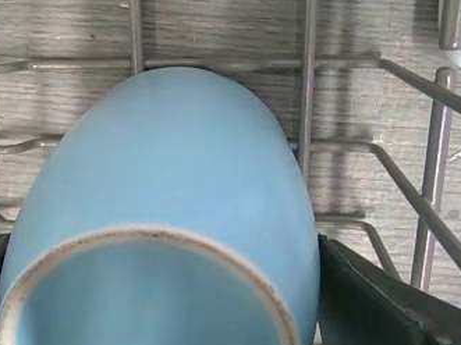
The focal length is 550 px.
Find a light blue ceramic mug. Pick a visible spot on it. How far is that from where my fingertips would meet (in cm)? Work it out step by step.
Where the fingertips would meet: at (166, 248), depth: about 14.9 cm
Light blue ceramic mug: at (159, 284), depth: about 9.5 cm
Ahead = object depth - fingertip depth = 9.5 - 14.9 = -5.4 cm
Right of the fingertips: about 0.0 cm
Down from the fingertips: about 0.0 cm
Distance = sqrt(ahead^2 + right^2 + down^2) = sqrt((-5.4)^2 + 0.0^2 + 0.0^2) = 5.4 cm
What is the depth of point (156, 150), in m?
0.110
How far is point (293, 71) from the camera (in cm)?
18.6
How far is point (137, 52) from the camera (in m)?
0.187
